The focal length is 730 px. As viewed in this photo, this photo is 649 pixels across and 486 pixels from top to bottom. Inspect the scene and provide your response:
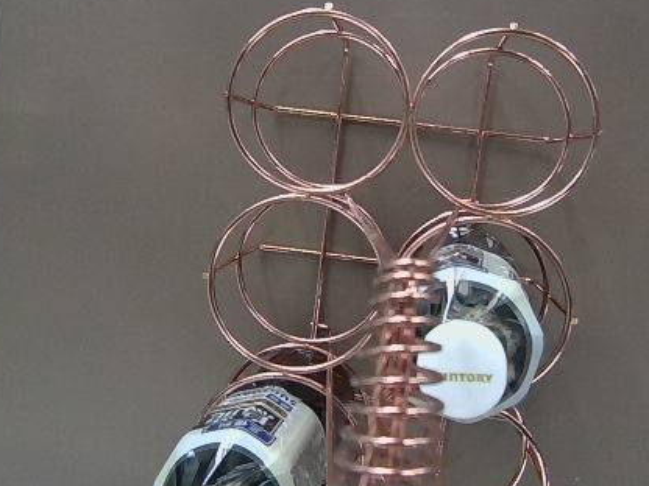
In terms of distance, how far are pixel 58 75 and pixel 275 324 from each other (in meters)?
0.211

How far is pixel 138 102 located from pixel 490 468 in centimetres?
32.2

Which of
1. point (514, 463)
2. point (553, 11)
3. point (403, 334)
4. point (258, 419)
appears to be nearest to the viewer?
point (403, 334)

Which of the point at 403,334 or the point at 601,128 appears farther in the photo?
the point at 601,128

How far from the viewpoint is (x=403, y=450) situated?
0.946 ft

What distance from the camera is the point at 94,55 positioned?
1.517 ft

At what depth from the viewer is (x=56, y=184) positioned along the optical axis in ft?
1.554

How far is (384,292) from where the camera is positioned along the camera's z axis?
298 mm

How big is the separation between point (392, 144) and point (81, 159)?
0.199 m

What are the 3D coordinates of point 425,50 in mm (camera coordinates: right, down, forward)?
(62, -119, 441)

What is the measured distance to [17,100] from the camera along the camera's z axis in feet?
1.542

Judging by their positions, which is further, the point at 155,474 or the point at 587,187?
the point at 155,474

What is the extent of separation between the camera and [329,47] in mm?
447

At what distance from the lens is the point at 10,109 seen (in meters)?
0.471

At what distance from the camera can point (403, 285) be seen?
292mm

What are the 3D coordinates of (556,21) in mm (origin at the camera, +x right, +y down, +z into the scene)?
(141, -135, 431)

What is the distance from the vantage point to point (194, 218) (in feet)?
1.532

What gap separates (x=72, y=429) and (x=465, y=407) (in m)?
0.306

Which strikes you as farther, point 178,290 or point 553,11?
point 178,290

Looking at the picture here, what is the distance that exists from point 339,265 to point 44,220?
0.634 feet

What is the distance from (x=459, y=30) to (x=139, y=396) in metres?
0.310

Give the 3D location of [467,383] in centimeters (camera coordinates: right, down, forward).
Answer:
(5.5, 5.4, 28.1)

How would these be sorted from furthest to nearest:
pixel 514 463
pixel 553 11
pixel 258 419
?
1. pixel 514 463
2. pixel 553 11
3. pixel 258 419
